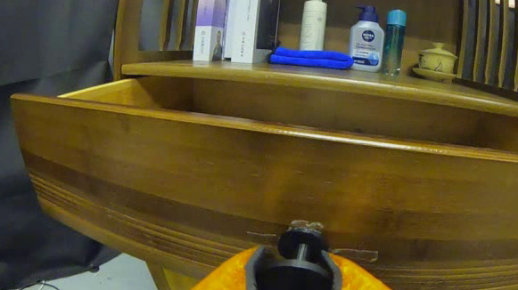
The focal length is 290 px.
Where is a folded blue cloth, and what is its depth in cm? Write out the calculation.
Position in the image: (310, 59)
Endpoints: (270, 55), (353, 61)
Size in the image = sqrt((353 - 270)^2 + (61 - 55)^2) = 83 px
Actual size: about 13.2 cm
Depth = focal length * actual size / size in the image = 290 * 13.2 / 83 = 46.1 cm
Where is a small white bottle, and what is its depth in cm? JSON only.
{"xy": [365, 41], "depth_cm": 46.9}
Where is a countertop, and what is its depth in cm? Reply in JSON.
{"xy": [480, 97], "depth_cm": 29.1}
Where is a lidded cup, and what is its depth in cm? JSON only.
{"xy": [437, 61], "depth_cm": 47.2}
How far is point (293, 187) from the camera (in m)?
0.14
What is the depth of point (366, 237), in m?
0.15
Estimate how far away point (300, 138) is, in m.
0.13
